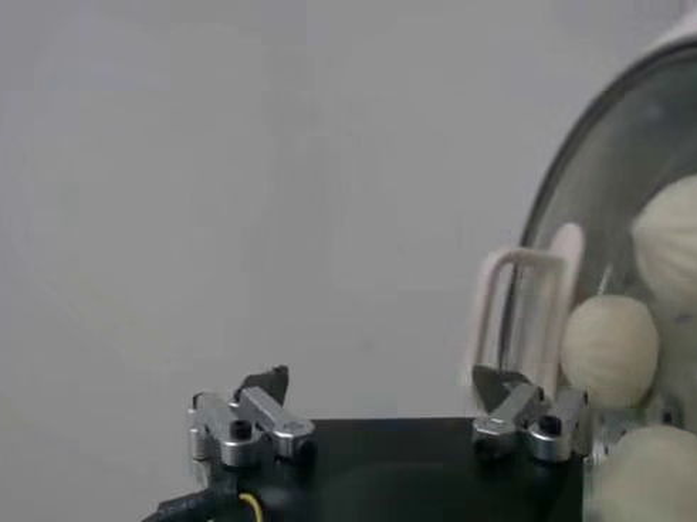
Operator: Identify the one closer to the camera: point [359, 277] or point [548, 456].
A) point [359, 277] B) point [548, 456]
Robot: B
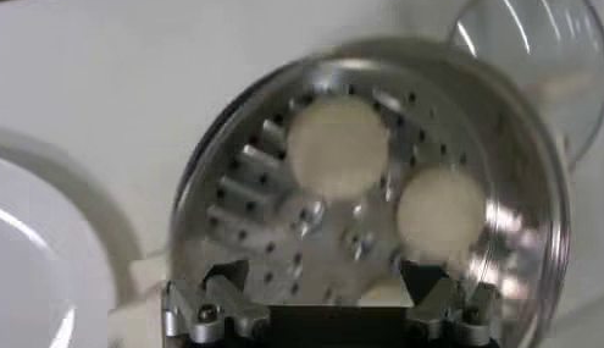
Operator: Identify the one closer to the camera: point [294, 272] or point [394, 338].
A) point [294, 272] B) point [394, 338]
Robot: B
